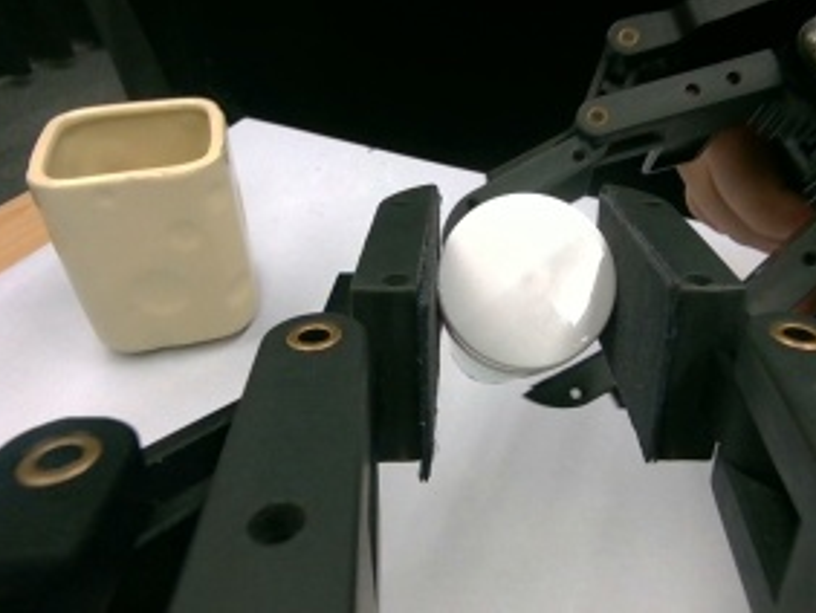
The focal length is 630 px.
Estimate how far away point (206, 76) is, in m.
1.244
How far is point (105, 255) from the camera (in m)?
0.283
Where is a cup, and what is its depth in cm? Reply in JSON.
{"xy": [140, 224], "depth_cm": 27.8}
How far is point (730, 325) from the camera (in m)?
0.074
